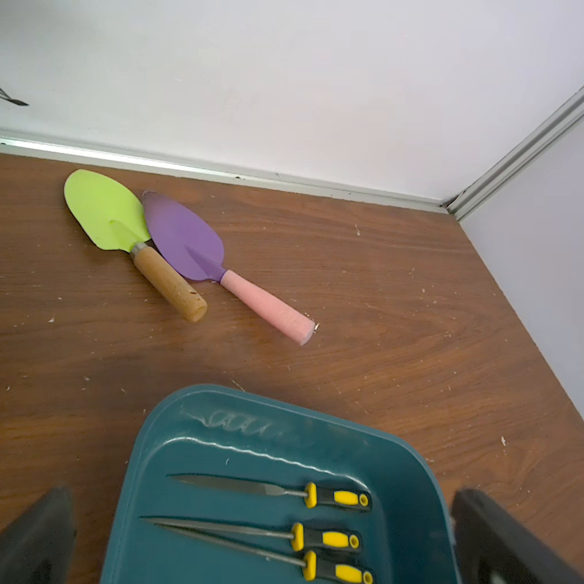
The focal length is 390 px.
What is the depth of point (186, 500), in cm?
28.1
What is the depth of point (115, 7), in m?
0.327
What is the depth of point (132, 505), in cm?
26.3
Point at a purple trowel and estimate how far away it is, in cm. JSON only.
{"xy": [186, 240], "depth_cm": 40.0}
